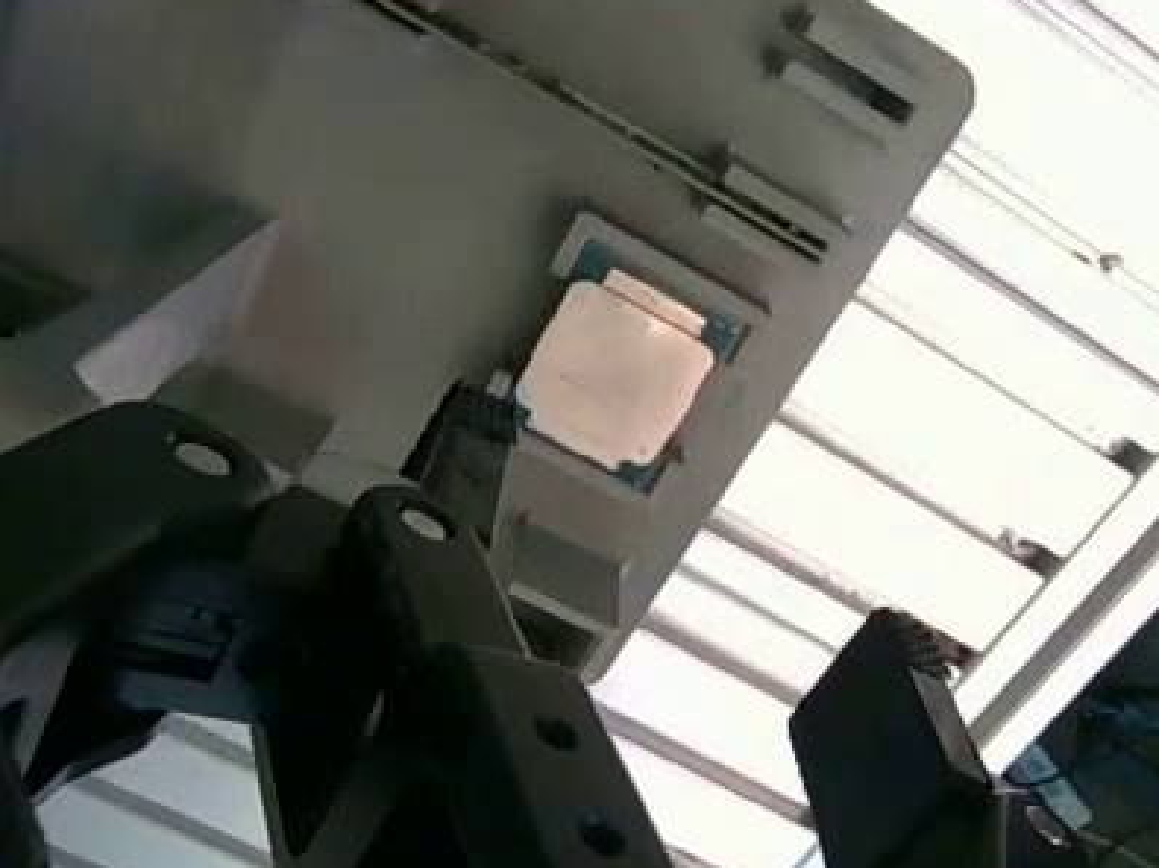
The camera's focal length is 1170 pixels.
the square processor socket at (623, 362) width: 4.3 centimeters
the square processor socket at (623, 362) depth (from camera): 30.4 centimeters
